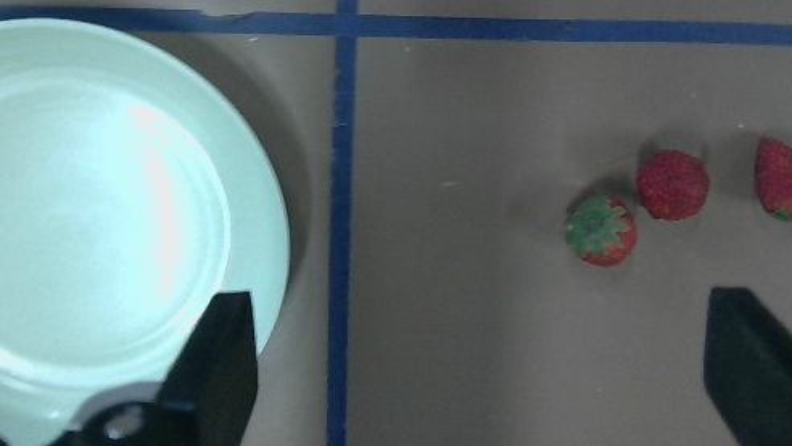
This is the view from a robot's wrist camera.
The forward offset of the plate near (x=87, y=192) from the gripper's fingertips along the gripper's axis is 17.2 centimetres.
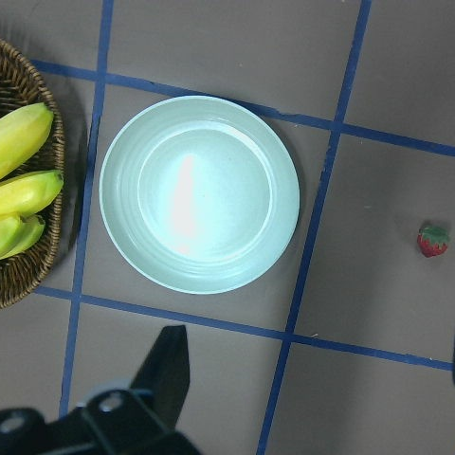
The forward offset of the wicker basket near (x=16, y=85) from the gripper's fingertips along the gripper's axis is 28.9 centimetres.
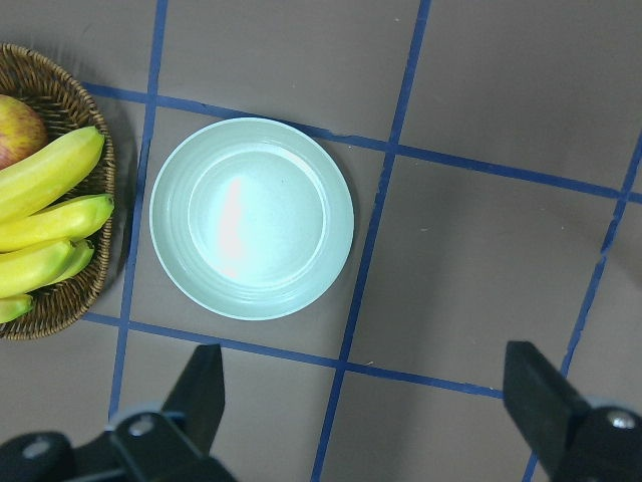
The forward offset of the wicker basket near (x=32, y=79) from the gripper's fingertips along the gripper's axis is 30.1 centimetres.
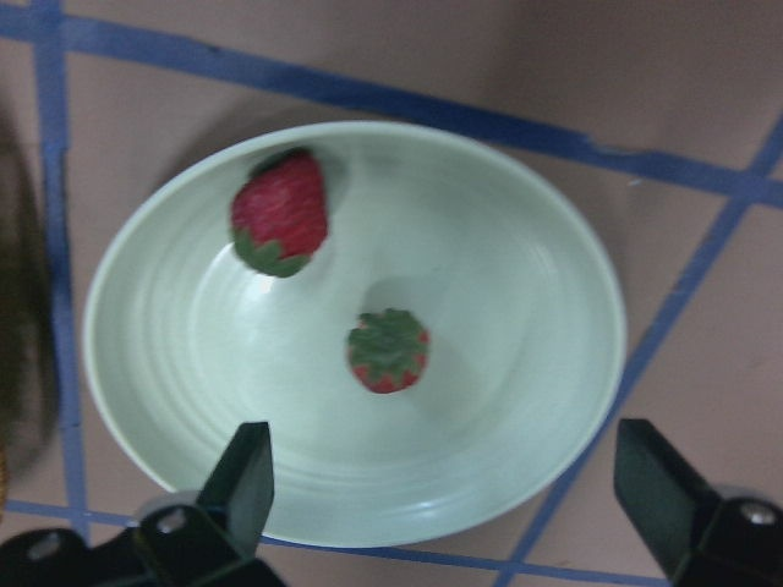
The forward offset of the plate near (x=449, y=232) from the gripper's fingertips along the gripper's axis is 5.3 centimetres.
